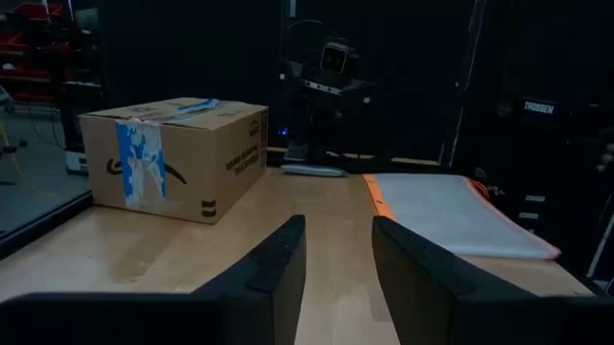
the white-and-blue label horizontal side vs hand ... left
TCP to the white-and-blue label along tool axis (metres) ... 0.337
